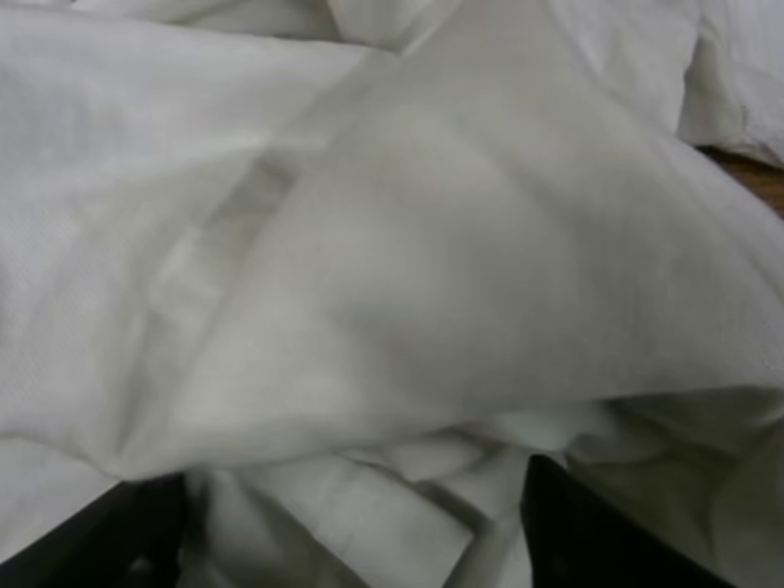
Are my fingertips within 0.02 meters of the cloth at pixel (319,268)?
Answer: No
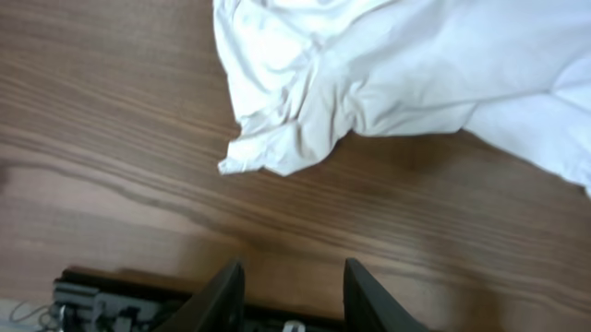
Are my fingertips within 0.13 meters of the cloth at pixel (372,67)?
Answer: No
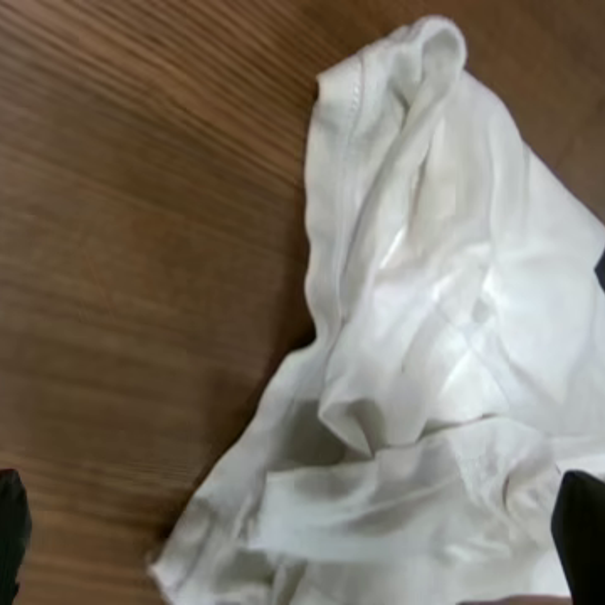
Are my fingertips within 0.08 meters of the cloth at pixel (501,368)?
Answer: No
